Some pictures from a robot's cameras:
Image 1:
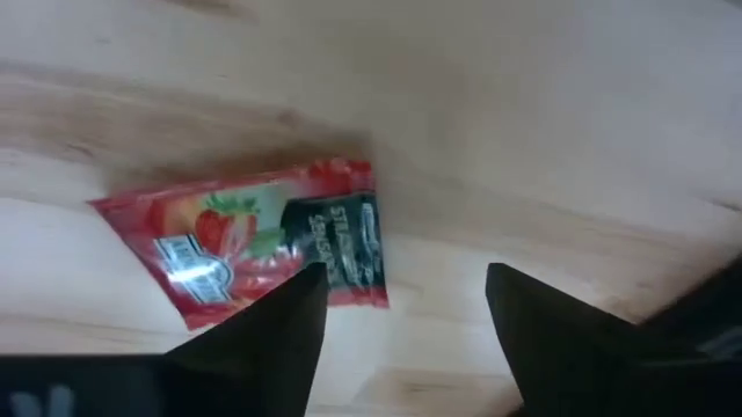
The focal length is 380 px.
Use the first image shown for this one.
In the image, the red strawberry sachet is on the left.
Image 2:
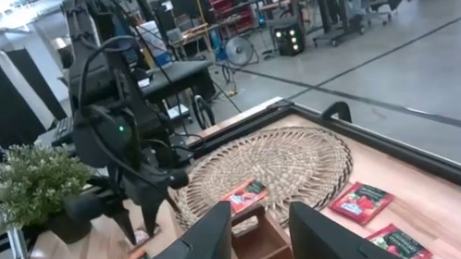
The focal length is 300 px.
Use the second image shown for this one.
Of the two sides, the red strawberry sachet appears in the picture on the right.
